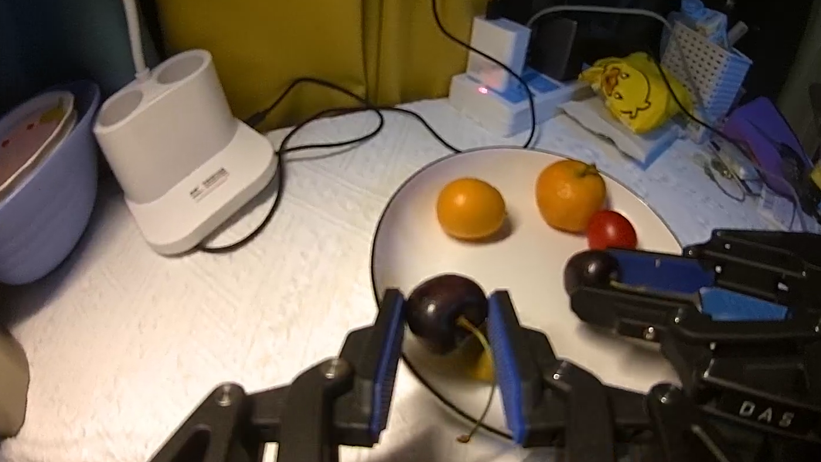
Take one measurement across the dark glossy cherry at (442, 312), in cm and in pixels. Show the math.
Actual span ≈ 2.7 cm
Opposite edges: (417, 338), (474, 281)
Span in pixels = sqrt((474 - 417)^2 + (338 - 281)^2) = 81 px
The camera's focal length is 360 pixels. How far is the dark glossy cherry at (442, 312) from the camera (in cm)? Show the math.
Depth = focal length * actual span / span in pixels = 360 * 2.7 / 81 = 12.0 cm
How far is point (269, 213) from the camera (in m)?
0.20
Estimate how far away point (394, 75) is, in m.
0.28
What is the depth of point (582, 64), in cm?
31.5
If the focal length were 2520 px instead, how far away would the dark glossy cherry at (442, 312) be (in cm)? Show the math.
Depth = focal length * actual span / span in pixels = 2520 * 2.7 / 81 = 84.0 cm
